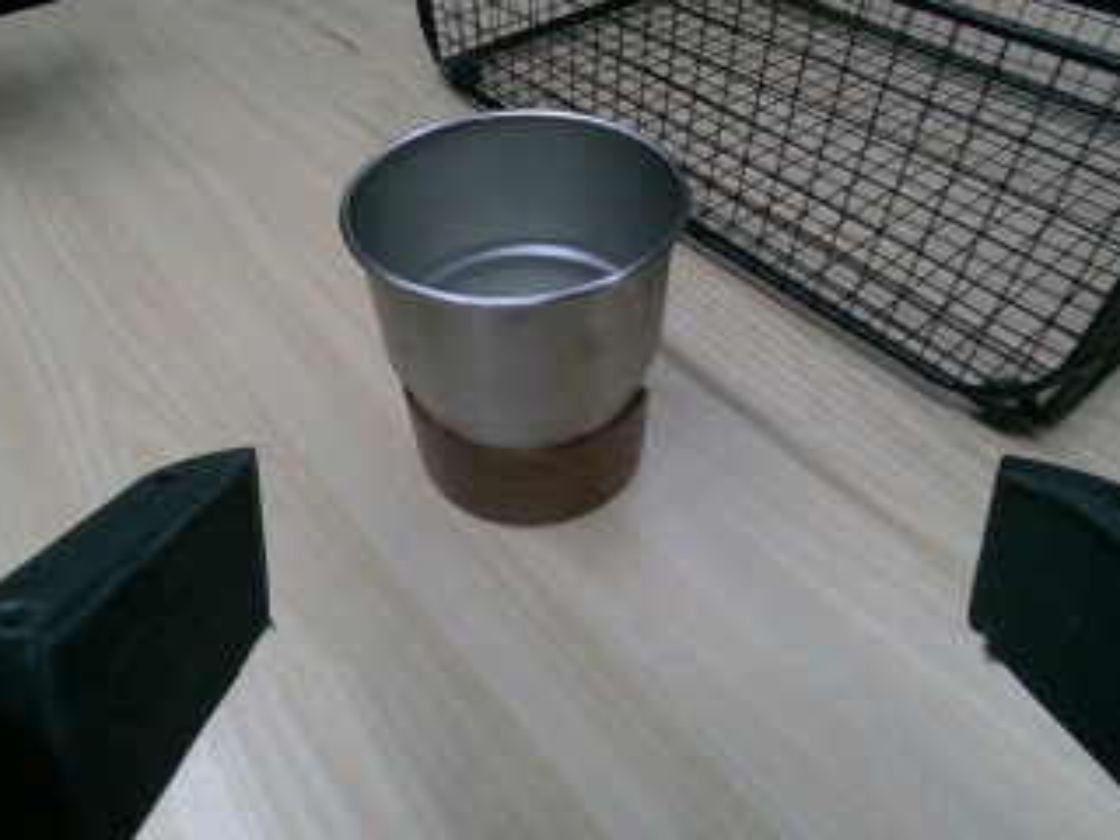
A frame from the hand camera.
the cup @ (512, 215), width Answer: 66 millimetres
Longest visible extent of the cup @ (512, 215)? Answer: 107 millimetres
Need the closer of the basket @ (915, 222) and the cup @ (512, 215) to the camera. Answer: The cup
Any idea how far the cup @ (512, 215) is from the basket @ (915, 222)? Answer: 172 millimetres
